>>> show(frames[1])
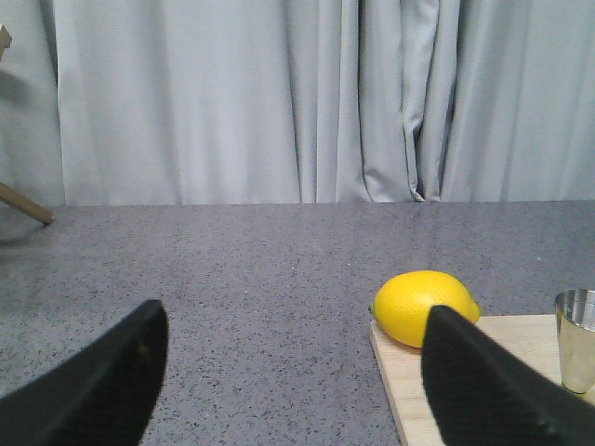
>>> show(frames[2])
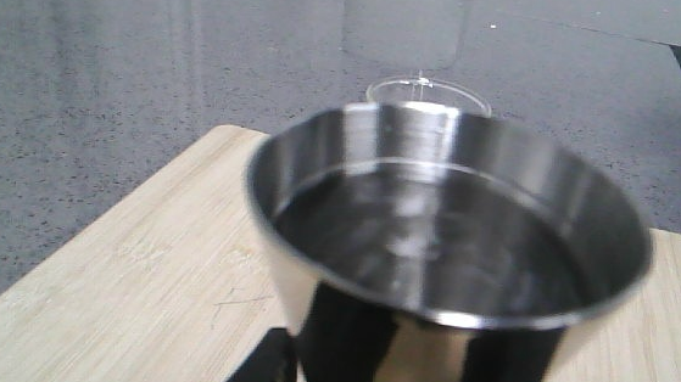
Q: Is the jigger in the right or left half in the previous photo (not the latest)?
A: Right.
